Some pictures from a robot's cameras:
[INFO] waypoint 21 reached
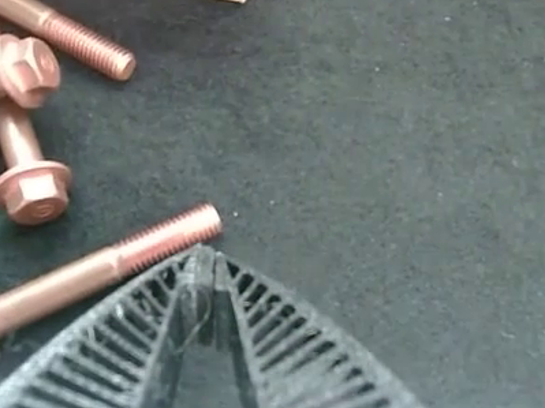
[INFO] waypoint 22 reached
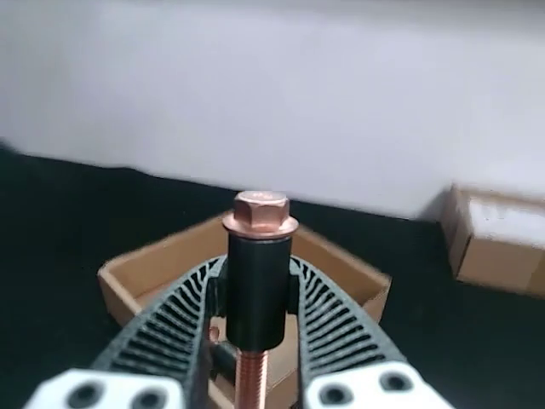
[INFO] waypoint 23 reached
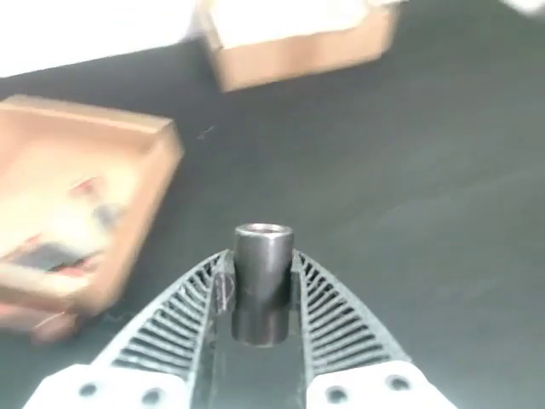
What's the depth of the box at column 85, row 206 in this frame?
The camera is 0.332 m from the box at column 85, row 206.
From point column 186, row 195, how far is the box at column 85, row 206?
Straight line: 0.085 m.
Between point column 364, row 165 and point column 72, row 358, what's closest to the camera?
Going with point column 72, row 358.
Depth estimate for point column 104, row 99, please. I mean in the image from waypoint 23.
It's roughly 0.423 m from the lens.
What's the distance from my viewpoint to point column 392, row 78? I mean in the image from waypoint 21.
Estimated at 0.188 m.
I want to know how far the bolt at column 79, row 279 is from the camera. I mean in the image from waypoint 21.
That's 0.160 m.
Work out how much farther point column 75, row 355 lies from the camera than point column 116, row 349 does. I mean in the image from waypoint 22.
Point column 75, row 355 sits 0.198 m further back.
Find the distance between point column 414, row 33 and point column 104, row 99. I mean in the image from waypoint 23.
About 0.374 m.
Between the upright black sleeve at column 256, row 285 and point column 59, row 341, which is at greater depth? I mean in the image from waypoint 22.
It would be point column 59, row 341.
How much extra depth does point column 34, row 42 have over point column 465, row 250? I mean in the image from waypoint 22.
It's 0.136 m deeper.
